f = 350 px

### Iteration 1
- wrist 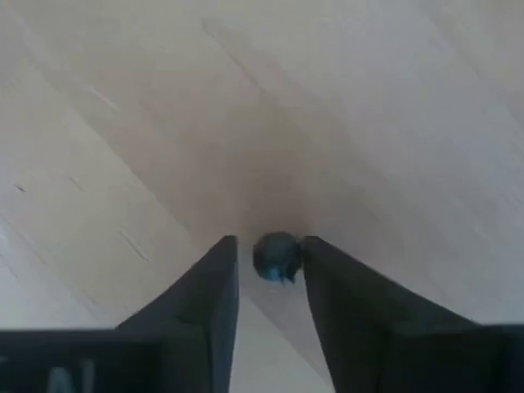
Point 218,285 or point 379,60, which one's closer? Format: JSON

{"value": "point 218,285"}


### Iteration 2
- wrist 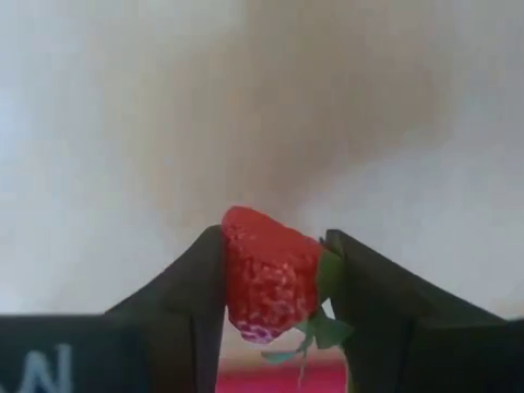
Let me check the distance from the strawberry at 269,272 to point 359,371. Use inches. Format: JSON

{"value_in": 1.2}

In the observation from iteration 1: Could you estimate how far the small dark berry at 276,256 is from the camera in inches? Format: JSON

{"value_in": 4.0}

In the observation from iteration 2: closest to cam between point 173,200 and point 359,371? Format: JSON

{"value": "point 359,371"}


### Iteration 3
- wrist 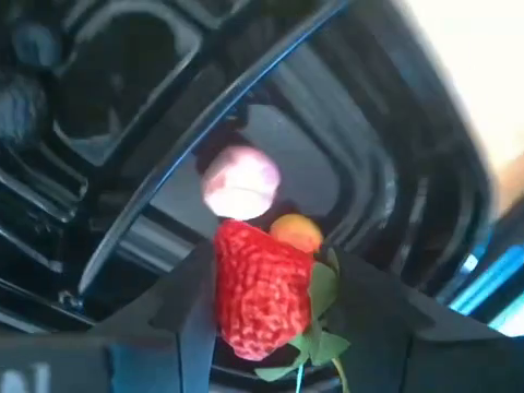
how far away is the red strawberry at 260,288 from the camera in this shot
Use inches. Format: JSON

{"value_in": 3.3}


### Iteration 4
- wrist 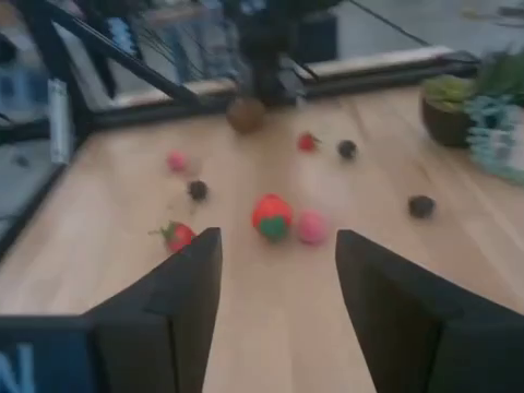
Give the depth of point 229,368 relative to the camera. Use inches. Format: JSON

{"value_in": 10.5}

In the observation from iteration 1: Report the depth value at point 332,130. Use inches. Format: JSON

{"value_in": 3.9}

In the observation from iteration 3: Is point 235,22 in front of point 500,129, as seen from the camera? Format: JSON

{"value": true}


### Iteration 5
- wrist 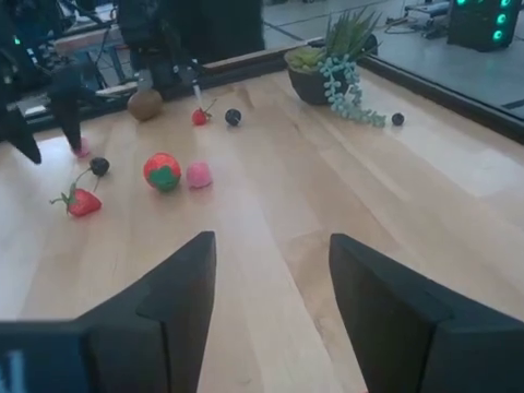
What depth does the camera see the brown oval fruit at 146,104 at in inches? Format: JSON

{"value_in": 23.5}

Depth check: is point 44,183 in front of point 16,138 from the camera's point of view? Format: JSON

{"value": false}


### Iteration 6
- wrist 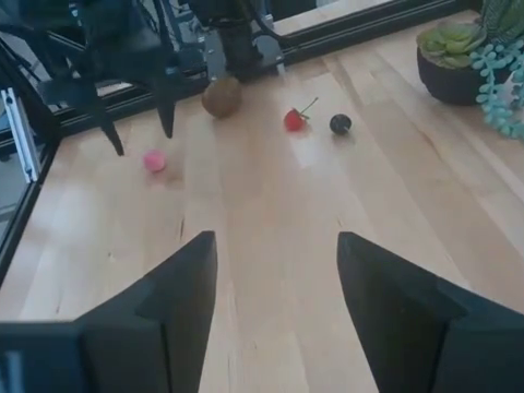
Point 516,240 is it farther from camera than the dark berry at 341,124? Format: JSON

{"value": false}

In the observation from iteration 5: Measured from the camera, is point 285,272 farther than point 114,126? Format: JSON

{"value": false}

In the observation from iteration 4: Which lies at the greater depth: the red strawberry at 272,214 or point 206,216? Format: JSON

{"value": "point 206,216"}

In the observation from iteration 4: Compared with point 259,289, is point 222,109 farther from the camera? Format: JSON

{"value": true}

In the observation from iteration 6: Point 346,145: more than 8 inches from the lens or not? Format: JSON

{"value": true}

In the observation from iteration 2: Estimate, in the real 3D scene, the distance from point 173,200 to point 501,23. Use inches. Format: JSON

{"value_in": 4.0}

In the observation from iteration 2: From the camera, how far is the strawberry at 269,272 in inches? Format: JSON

{"value_in": 3.3}

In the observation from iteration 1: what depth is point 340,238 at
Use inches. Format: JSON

{"value_in": 4.1}

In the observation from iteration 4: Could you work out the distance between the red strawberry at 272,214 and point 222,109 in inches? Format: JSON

{"value_in": 13.8}

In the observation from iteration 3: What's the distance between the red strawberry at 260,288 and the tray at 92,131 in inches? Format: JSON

{"value_in": 3.6}

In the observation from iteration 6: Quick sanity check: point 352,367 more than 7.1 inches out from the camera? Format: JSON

{"value": true}

